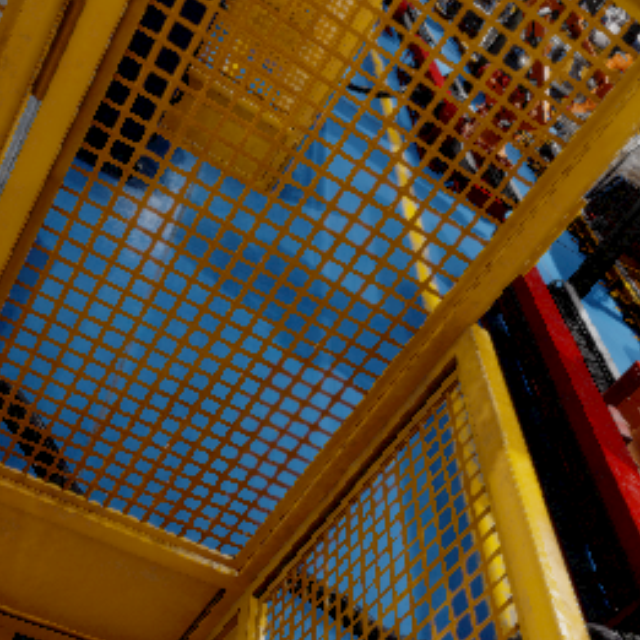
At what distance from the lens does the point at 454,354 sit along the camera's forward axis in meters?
1.70

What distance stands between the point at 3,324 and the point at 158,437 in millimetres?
761

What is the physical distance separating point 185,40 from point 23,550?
10.0 feet

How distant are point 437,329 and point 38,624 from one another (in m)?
1.44

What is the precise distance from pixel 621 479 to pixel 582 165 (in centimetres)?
278

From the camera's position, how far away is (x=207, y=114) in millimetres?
5557

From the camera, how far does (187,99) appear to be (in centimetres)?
551

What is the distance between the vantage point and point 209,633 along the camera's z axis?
2240mm

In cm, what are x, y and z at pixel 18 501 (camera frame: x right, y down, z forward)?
(-75, 46, 199)

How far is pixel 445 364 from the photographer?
1721 mm

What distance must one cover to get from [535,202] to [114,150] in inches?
153

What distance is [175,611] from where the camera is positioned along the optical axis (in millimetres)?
2235

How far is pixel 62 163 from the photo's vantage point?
5.15 ft

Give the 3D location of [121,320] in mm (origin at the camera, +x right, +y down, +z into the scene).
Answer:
(-902, 8, 3672)

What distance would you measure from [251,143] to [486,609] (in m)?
3.58

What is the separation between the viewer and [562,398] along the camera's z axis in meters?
4.55

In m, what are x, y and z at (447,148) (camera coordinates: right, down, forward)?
(1.69, -2.21, 10.22)

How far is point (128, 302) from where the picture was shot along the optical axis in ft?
12.5
